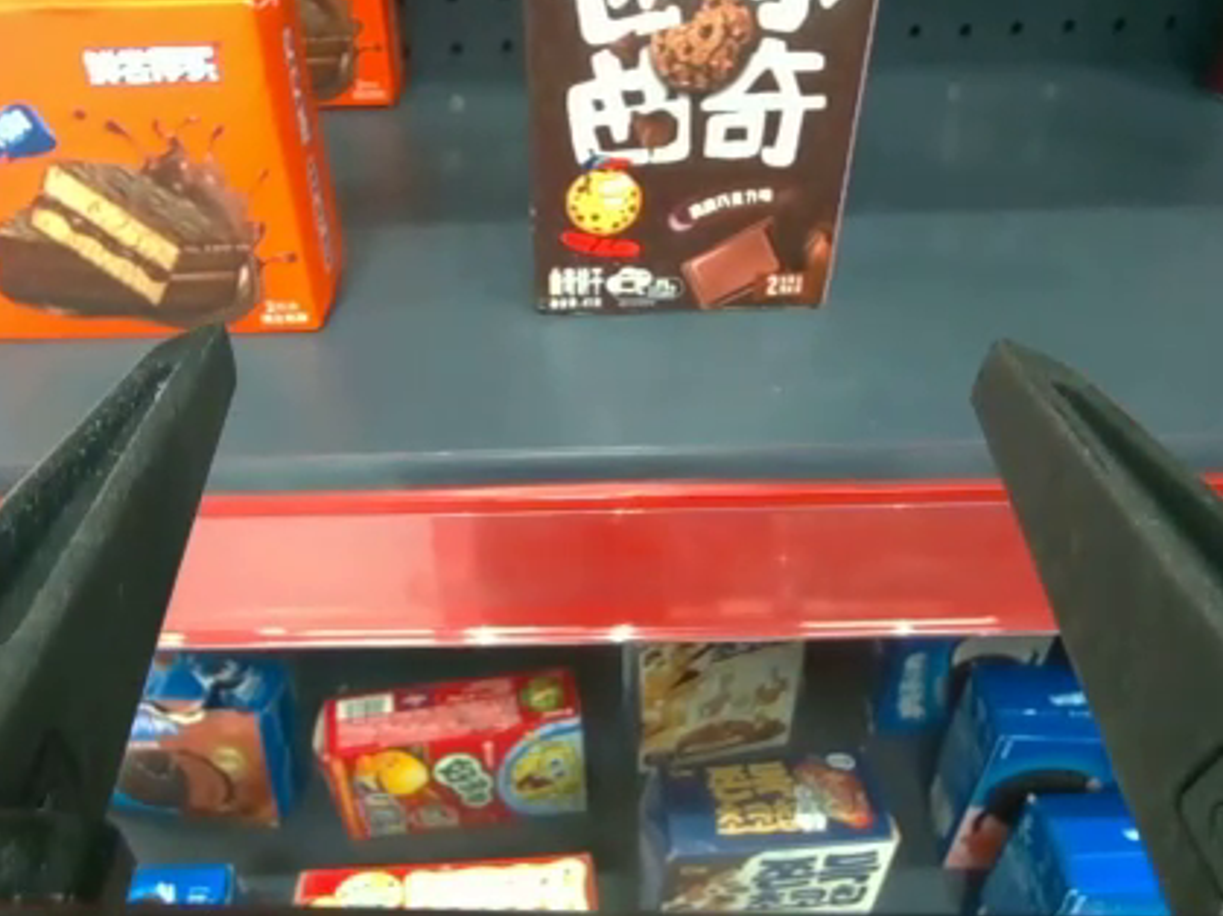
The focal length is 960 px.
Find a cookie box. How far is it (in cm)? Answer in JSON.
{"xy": [453, 754], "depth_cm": 58.1}
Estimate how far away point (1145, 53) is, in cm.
46.6
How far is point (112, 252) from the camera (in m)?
0.286
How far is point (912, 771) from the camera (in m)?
0.629
